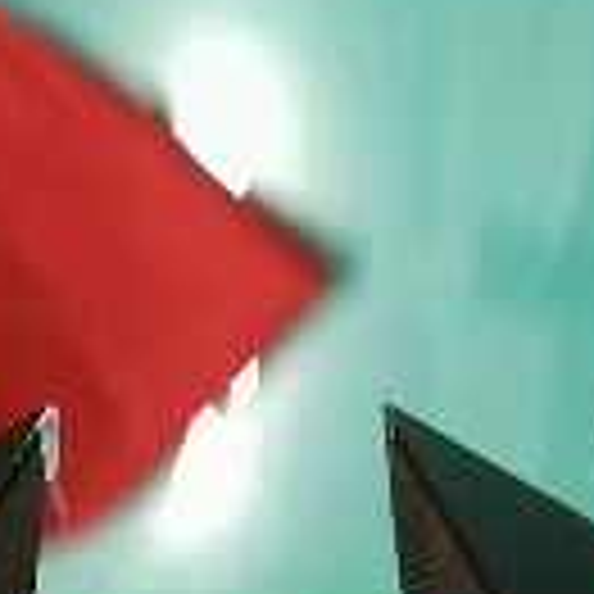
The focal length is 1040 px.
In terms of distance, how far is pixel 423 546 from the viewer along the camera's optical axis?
160mm

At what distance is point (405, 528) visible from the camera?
168 mm

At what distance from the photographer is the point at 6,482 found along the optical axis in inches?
5.14

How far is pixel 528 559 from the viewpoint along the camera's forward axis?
12.5cm

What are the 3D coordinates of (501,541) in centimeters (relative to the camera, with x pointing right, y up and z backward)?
(2.5, -3.0, -13.1)

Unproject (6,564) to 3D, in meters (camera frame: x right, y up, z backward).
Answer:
(-0.038, -0.035, -0.134)

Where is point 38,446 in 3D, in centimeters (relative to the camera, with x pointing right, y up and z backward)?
(-3.7, -2.2, -14.6)

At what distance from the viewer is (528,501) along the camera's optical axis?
0.140 m

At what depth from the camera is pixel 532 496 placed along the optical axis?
0.142 meters

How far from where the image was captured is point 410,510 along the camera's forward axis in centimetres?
16.5

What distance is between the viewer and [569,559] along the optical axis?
12.3cm

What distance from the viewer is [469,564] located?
0.139 meters
